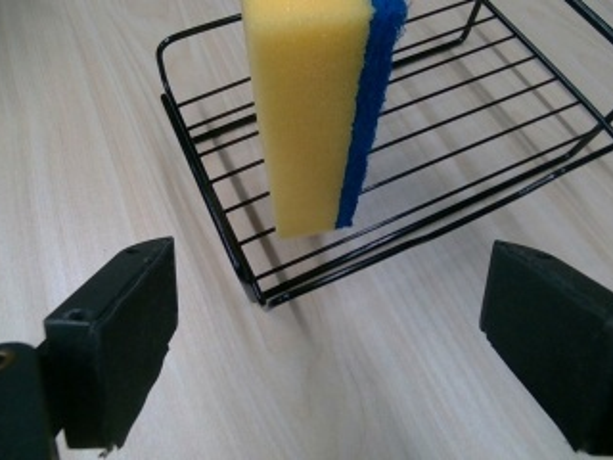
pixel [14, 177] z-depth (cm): 23.6
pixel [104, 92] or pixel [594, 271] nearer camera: pixel [594, 271]
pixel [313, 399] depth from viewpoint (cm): 18.6
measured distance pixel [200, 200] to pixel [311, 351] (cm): 10.2
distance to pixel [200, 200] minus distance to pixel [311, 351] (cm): 3.4
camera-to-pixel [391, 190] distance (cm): 23.2
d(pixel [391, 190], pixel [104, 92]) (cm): 19.3
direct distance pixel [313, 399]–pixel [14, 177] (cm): 21.1
